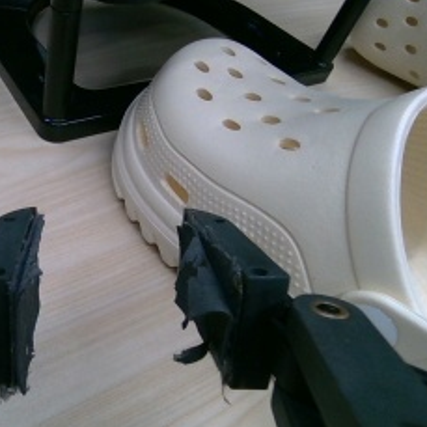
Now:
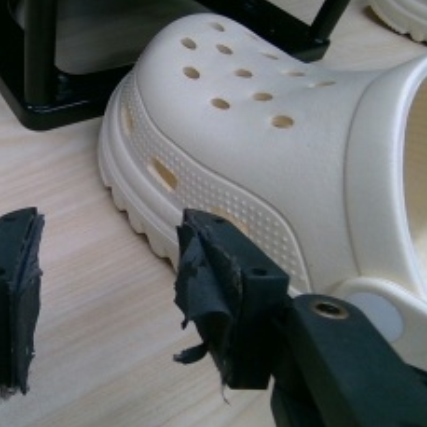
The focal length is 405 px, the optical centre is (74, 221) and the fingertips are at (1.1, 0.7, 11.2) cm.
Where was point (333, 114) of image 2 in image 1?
[337, 139]
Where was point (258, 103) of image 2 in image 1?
[266, 126]
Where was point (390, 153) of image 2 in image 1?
[389, 178]
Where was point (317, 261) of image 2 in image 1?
[320, 275]
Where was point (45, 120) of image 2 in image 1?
[62, 132]
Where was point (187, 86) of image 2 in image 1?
[200, 107]
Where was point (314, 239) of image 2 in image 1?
[317, 254]
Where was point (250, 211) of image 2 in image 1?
[258, 226]
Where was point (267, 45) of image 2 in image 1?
[275, 71]
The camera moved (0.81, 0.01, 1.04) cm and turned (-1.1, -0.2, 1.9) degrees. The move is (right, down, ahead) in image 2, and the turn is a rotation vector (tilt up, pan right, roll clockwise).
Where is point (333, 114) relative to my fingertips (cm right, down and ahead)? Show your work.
In image 1: (337, 139)
Lens distortion: small
With the camera's turn undone = (337, 139) rotated by (1.1, 0.2, -1.9) degrees = (337, 122)
Parallax in y = 122 - 114 = 8 px, too small to triangulate
Depth by eye ≈ 13.5 cm
Right of the camera = (x - centre x) * depth / focal length = (333 - 74) * 13.5 / 405 = 8.6 cm
Down from the camera = (y - centre y) * depth / focal length = (114 - 221) * 13.5 / 405 = -3.6 cm
From the fingertips = (right, down, depth) - fingertips = (8.6, -3.6, 13.5) - (1.1, 0.7, 11.2) = (7.5, -4.3, 2.3) cm
Between the fingers? no
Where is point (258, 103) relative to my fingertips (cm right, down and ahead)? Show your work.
In image 1: (266, 126)
Lens distortion: small
With the camera's turn undone = (266, 126) rotated by (1.1, 0.2, -1.9) degrees = (265, 111)
Parallax in y = 111 - 103 = 8 px, too small to triangulate
Depth by eye ≈ 15.8 cm
Right of the camera = (x - centre x) * depth / focal length = (258 - 74) * 15.8 / 405 = 7.2 cm
Down from the camera = (y - centre y) * depth / focal length = (103 - 221) * 15.8 / 405 = -4.6 cm
From the fingertips = (right, down, depth) - fingertips = (7.2, -4.6, 15.8) - (1.1, 0.7, 11.2) = (6.1, -5.3, 4.6) cm
Between the fingers? no
